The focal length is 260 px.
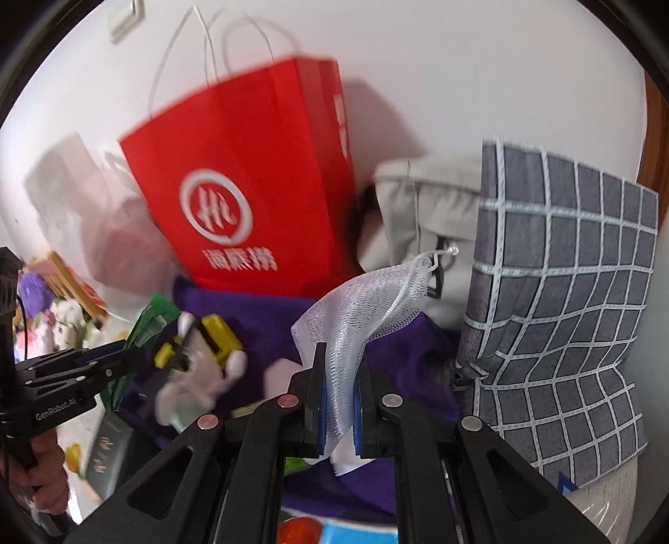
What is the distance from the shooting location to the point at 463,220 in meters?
0.19

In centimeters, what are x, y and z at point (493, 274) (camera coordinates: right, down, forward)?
(10.2, -0.7, 15.0)

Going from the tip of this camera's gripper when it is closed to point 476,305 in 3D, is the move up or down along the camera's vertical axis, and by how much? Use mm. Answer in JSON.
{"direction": "up", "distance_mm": 22}

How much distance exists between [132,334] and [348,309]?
0.18 m

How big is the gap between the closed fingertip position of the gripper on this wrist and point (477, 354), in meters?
0.12

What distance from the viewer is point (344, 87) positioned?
227mm

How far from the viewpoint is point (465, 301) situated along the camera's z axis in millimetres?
225

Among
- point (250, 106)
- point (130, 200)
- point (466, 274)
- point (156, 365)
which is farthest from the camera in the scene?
point (130, 200)

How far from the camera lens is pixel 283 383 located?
199mm

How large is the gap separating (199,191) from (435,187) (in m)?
0.21

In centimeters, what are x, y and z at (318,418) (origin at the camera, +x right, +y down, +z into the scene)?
(-0.7, 4.2, 7.3)

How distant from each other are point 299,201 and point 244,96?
0.333 feet

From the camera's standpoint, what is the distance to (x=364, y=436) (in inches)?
2.62

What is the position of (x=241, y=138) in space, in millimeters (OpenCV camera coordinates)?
(-78, -117, 171)

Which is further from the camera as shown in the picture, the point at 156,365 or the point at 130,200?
the point at 130,200

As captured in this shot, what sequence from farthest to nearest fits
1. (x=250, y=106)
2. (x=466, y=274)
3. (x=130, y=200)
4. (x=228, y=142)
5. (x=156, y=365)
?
(x=130, y=200) → (x=156, y=365) → (x=466, y=274) → (x=228, y=142) → (x=250, y=106)

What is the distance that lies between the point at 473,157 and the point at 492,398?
0.21 metres

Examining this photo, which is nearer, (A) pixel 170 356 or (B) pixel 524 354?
(B) pixel 524 354

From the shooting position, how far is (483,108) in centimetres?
20.8

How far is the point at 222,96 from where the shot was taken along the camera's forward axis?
147 mm

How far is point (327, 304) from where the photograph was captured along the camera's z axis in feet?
0.47

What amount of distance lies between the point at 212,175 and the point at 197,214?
5.4 centimetres

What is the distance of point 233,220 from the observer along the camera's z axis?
0.23m

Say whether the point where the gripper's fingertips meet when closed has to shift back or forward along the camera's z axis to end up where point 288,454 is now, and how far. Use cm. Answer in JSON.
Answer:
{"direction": "back", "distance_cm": 6.4}

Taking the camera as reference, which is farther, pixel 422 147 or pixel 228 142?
pixel 422 147

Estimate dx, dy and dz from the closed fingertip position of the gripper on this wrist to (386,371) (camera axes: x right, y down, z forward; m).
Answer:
(0.041, 0.043, 0.094)

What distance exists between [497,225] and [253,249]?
0.22 meters
